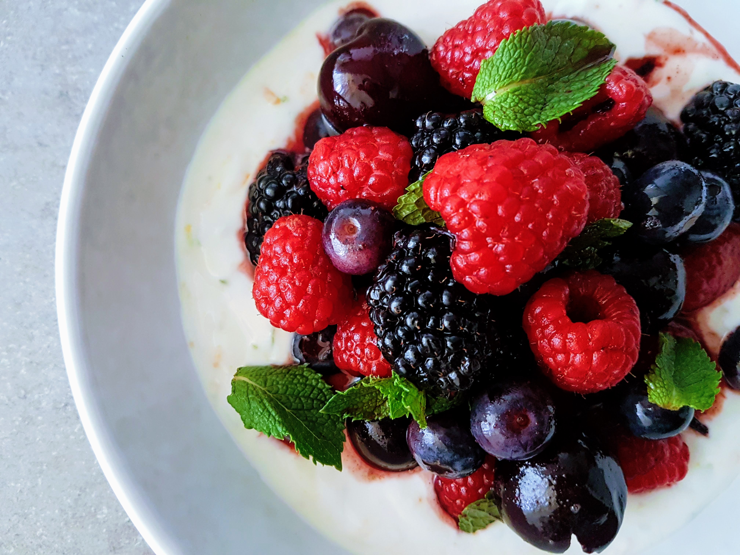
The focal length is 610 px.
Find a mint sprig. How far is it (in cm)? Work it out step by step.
Location: (542, 75)
Edges: (474, 101), (609, 41)
Size in the image = √((609 − 474)² + (101 − 41)²) = 148 px
Real size ≈ 2.6 cm
Depth = focal length × real size ÷ size in the image = 610 × 2.6 ÷ 148 = 10.7 cm
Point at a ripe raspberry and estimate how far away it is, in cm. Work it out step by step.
Location: (507, 211)
Edges: (451, 260), (570, 160)
Size in the image = √((570 − 451)² + (260 − 160)²) = 155 px
Real size ≈ 2.4 cm
Depth = focal length × real size ÷ size in the image = 610 × 2.4 ÷ 155 = 9.4 cm
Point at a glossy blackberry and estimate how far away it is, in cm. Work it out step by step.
Location: (429, 314)
Edges: (401, 230), (456, 391)
Size in the image = √((456 − 401)² + (391 − 230)²) = 170 px
Real size ≈ 2.8 cm
Depth = focal length × real size ÷ size in the image = 610 × 2.8 ÷ 170 = 10.0 cm
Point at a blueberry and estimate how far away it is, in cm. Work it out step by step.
Location: (649, 280)
Edges: (619, 242), (675, 315)
Size in the image = √((675 − 619)² + (315 − 242)²) = 92 px
Real size ≈ 1.7 cm
Depth = focal length × real size ÷ size in the image = 610 × 1.7 ÷ 92 = 11.3 cm
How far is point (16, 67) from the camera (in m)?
0.157
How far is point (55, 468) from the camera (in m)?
0.157
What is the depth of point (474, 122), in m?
0.107
